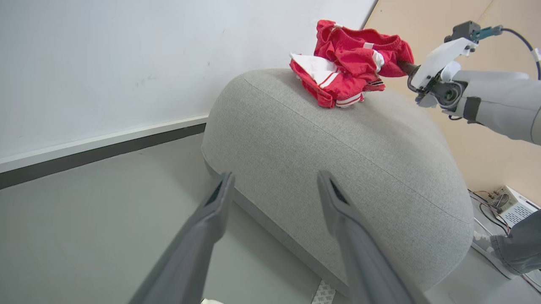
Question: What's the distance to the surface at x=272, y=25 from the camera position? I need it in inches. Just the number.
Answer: 29

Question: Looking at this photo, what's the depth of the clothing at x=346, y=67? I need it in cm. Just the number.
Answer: 41

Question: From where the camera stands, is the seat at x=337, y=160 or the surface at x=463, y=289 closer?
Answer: seat at x=337, y=160

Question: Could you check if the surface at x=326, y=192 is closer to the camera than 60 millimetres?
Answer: No.

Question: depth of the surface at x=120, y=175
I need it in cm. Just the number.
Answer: 52

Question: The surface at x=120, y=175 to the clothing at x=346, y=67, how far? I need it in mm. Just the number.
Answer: 591

